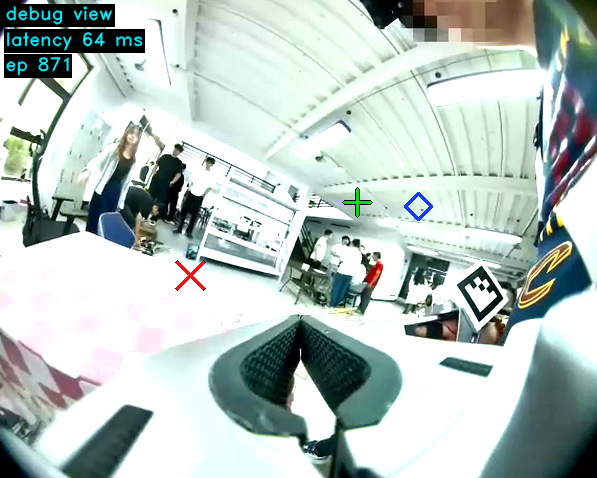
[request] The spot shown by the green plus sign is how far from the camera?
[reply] approximately 4.60 metres
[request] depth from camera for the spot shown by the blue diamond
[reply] approximately 3.22 metres
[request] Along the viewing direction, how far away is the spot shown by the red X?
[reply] approximately 0.58 metres
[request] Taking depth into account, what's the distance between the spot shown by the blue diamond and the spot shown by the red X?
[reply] approximately 4.36 metres
